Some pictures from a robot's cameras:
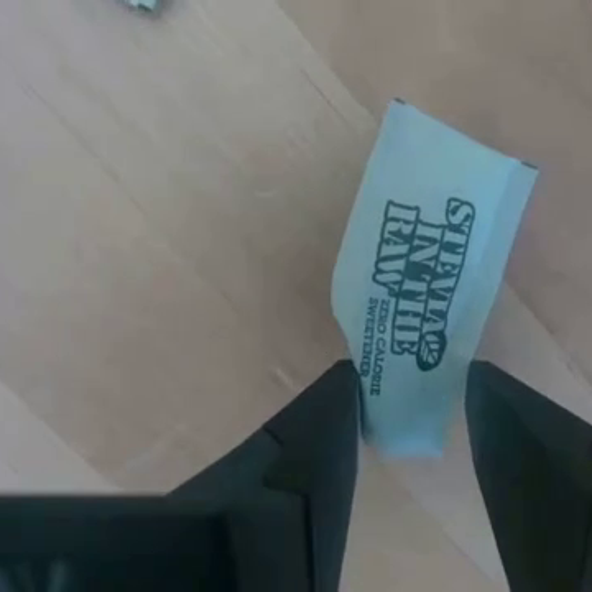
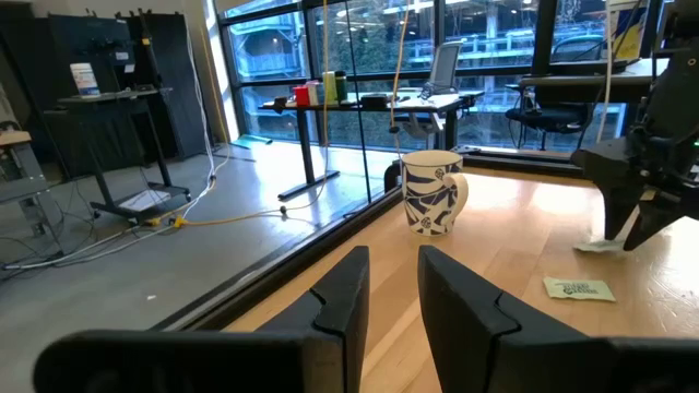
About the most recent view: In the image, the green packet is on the right.
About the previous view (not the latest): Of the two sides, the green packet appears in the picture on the right.
